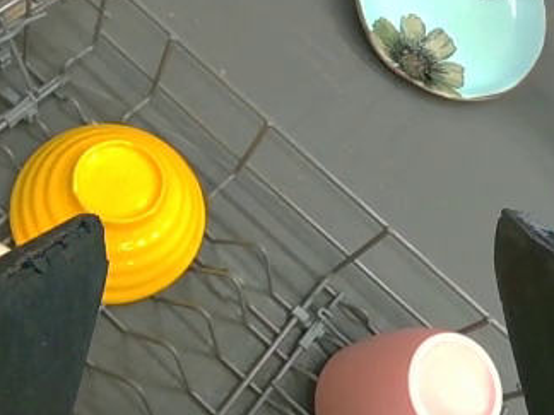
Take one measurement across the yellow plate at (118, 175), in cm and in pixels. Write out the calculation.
Physical size: about 12.2 cm
Edges: (34, 154), (191, 260)
Size in pixels = sqrt((191 - 34)^2 + (260 - 154)^2) = 189 px
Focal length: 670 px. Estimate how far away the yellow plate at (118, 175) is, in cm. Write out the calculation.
Depth = focal length * physical size / size in pixels = 670 * 12.2 / 189 = 43.2 cm
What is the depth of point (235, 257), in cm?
47.2
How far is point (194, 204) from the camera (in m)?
0.444
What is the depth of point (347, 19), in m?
0.618
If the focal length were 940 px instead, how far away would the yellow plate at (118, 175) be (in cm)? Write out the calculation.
Depth = focal length * physical size / size in pixels = 940 * 12.2 / 189 = 60.7 cm
